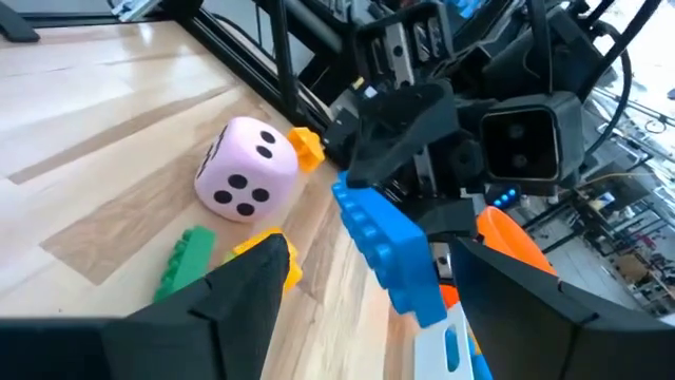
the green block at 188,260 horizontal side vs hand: left
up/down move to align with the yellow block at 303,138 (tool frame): 50 millimetres down
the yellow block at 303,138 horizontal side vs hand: left
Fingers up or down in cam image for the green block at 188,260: down
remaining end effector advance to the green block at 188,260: 127 millimetres
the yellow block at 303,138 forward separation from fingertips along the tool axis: 407 millimetres
